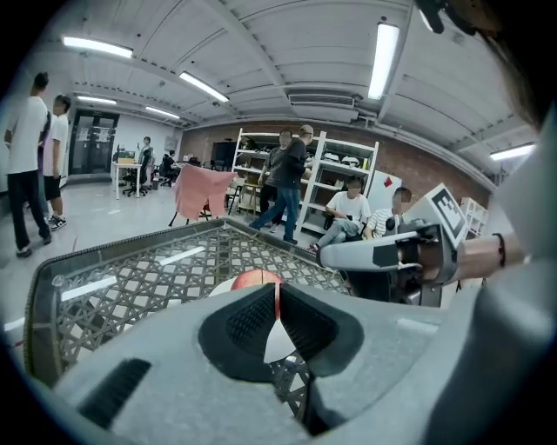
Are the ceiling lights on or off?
The ceiling lights are on.
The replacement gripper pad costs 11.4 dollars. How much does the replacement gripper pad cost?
The replacement gripper pad costs 11.4 dollars.
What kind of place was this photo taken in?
A large indoor workspace or lab
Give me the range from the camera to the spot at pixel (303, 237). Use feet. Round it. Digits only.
8
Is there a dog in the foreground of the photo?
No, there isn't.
